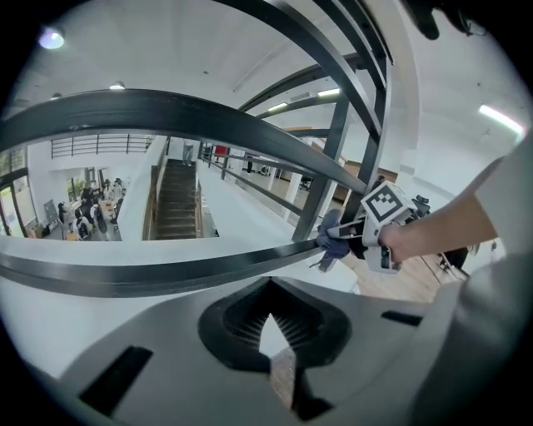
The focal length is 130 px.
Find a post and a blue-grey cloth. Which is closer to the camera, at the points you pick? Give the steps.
Post: at (321, 185), depth ≈ 46.3 cm
Blue-grey cloth: at (336, 249), depth ≈ 29.1 cm
Comparison: 29.1 < 46.3
Closer to the camera: blue-grey cloth
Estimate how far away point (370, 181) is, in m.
0.412
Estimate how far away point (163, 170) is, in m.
3.729
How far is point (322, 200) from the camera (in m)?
0.480
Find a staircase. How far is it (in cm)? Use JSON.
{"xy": [176, 203], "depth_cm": 350.6}
